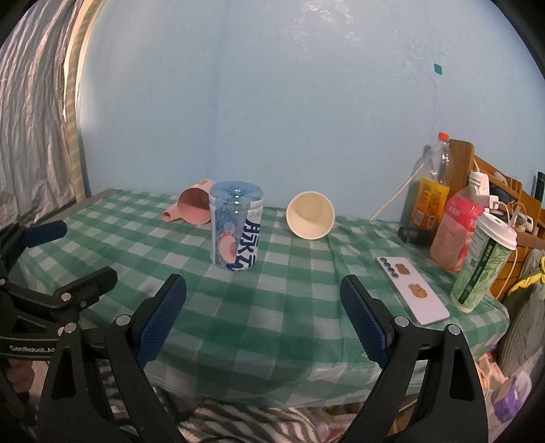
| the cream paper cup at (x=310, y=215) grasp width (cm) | 8.9 |
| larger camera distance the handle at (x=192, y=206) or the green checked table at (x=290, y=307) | handle |
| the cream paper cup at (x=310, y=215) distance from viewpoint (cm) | 38.6 |
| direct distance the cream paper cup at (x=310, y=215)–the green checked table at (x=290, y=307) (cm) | 20.1 |
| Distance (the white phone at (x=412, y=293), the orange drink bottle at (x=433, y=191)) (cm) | 26.9 |
